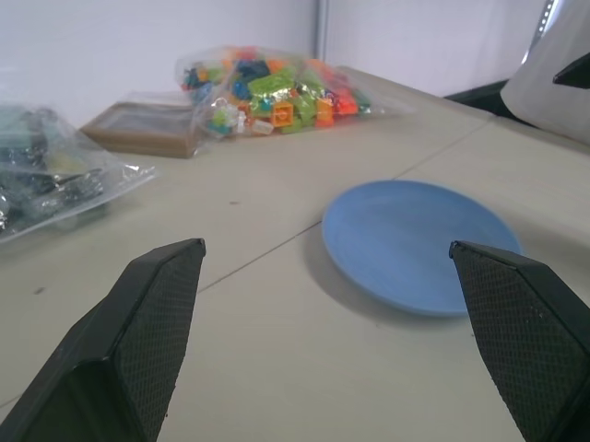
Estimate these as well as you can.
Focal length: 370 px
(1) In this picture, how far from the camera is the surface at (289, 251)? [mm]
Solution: 373
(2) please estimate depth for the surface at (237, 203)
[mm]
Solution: 440
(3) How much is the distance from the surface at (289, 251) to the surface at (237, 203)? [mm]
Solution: 107
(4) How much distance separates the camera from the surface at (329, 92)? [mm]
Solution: 630
